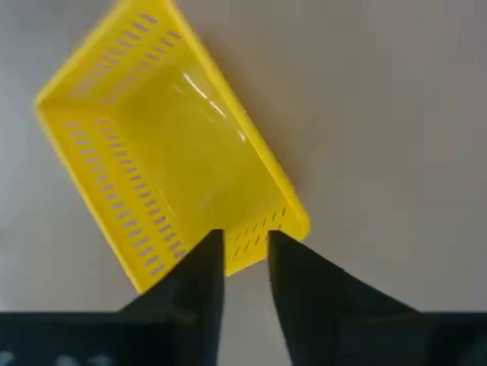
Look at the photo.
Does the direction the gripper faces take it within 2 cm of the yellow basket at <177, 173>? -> no
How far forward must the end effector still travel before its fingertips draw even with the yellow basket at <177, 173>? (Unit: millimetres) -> 131
